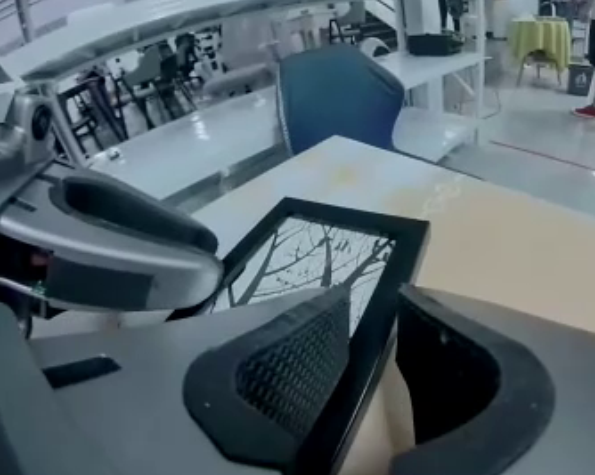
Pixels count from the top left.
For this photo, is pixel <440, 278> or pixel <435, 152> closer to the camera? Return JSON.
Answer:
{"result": "pixel <440, 278>"}
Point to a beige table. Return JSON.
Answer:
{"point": [594, 276]}
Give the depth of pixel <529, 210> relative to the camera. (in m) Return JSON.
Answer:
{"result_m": 0.143}
